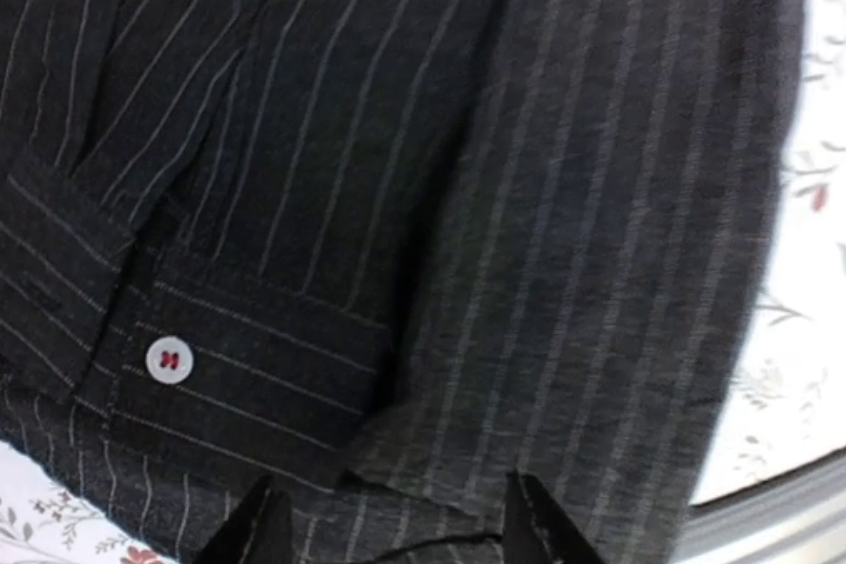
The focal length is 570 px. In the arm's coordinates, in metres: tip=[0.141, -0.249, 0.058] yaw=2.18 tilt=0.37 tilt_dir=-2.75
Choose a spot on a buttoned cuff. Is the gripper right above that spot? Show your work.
Buttoned cuff: at (171, 357)
Where the gripper would land: (384, 402)
Offset right in the picture ≈ -0.055 m
Offset up in the picture ≈ 0.013 m
Picture right, in the arm's axes = (cos(yaw), sin(yaw)) = (cos(2.18), sin(2.18)) = (-0.572, 0.820)
Picture up, in the arm's axes = (-sin(yaw), cos(yaw)) = (-0.820, -0.572)
Move = offset right × picture right + offset up × picture up = -0.055 × (-0.572, 0.820) + 0.013 × (-0.820, -0.572) = (0.021, -0.053) m
New position = tip + move = (0.141, -0.249) + (0.021, -0.053) = (0.162, -0.302) m
Length of the move = √(0.021² + (-0.053)²) = 0.057 m
Lined up (within 0.02 m)? 0.057 ≥ 0.02, so no
